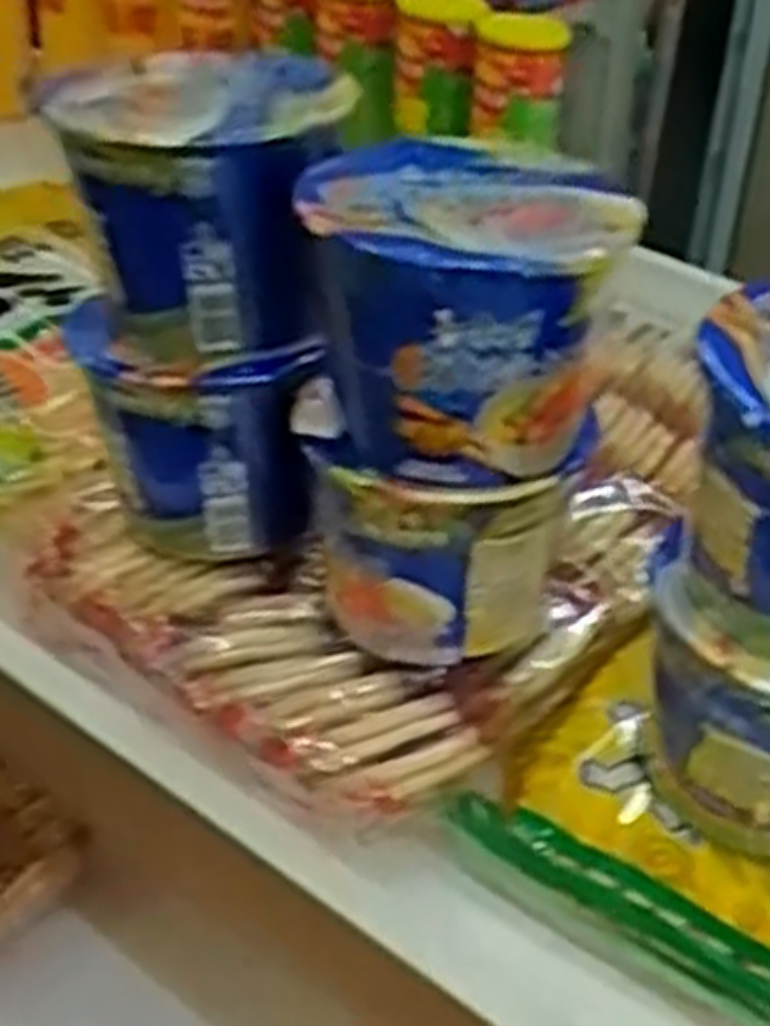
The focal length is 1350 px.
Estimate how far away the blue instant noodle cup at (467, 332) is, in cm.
56.1
